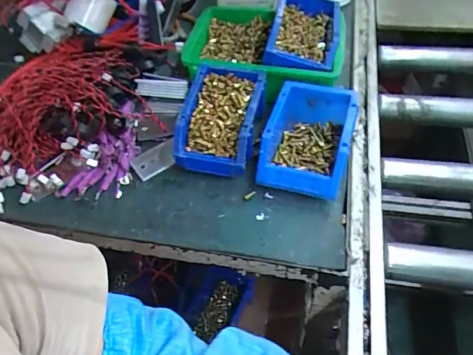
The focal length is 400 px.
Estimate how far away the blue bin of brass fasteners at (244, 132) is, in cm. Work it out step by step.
Opposite edges: (230, 68), (203, 173)
Real size: about 16.1 cm
Apparent size = sqrt((230 - 203)^2 + (173 - 68)^2) = 108 px
Distance = focal length * real size / apparent size = 400 * 16.1 / 108 = 59.6 cm
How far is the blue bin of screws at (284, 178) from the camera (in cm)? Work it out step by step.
Opposite edges: (317, 85), (295, 192)
Real size: about 15.3 cm
Apparent size = sqrt((317 - 295)^2 + (192 - 85)^2) = 109 px
Distance = focal length * real size / apparent size = 400 * 15.3 / 109 = 56.1 cm
